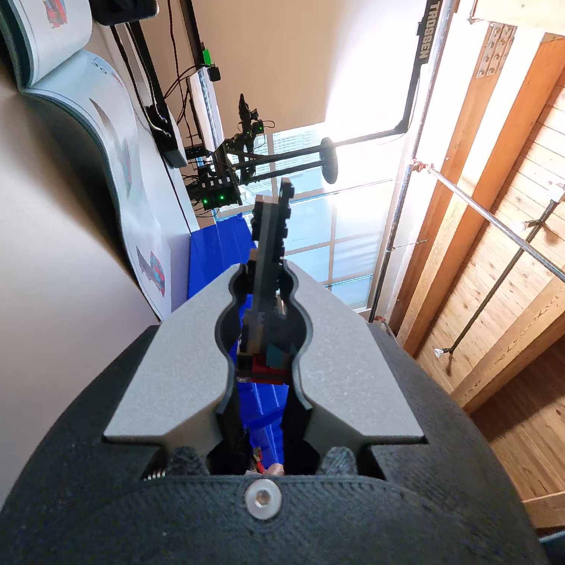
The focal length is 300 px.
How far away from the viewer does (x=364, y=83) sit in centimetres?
265.6

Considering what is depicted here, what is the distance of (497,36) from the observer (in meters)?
2.526

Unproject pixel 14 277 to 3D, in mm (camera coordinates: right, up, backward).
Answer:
(-91, 2, -96)

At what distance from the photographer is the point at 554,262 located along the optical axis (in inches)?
107.25

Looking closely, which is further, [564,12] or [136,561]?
[564,12]

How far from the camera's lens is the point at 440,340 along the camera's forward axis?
4.562m

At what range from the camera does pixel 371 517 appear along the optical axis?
0.048 metres

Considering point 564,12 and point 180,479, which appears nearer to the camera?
point 180,479

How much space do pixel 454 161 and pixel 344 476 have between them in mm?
3819

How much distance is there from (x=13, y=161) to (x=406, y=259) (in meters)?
4.547

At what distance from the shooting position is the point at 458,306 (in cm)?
403.3

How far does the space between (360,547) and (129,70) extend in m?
0.485

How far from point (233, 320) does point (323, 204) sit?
11.709 feet

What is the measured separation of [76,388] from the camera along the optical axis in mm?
113

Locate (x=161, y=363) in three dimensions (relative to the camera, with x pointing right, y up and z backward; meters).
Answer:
(-0.033, -0.022, -0.078)

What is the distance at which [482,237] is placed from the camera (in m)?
3.419

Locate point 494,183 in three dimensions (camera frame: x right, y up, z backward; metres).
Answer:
(1.929, 0.897, -2.973)

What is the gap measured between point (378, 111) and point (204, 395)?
3297mm

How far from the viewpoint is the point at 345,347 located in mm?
86

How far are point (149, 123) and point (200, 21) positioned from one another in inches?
90.03
